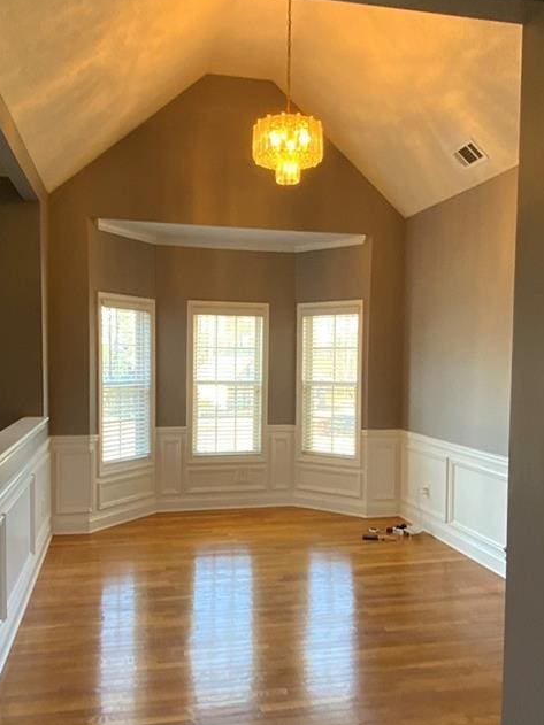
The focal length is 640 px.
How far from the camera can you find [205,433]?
6.65 m

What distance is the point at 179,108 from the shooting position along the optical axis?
19.2ft

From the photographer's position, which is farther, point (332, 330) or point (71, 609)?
point (332, 330)

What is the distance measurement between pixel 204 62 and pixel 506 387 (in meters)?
3.68

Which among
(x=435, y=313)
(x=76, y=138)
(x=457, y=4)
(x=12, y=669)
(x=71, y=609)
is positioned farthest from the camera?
(x=435, y=313)

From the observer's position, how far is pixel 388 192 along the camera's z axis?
6.26 metres

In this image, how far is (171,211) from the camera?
19.2 feet

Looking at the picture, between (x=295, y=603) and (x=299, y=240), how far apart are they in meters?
3.76

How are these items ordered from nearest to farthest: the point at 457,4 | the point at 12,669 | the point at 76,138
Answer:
1. the point at 457,4
2. the point at 12,669
3. the point at 76,138

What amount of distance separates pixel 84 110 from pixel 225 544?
11.5ft

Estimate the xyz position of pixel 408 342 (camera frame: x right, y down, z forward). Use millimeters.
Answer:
(1335, -187, 6334)

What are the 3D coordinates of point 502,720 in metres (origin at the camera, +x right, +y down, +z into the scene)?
(0.90, 1.40, 2.48)

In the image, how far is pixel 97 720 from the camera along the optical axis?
270cm

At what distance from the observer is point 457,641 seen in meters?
3.57

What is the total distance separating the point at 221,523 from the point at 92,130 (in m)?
3.59

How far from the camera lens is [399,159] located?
5.71 meters

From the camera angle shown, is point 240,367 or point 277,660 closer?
point 277,660

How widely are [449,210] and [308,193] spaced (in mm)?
1333

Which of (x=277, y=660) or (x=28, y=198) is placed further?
(x=28, y=198)

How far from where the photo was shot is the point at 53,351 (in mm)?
5565

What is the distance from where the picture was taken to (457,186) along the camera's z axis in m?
5.44

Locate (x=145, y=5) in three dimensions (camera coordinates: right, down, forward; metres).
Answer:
(-0.71, -2.01, 3.70)

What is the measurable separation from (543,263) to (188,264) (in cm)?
470
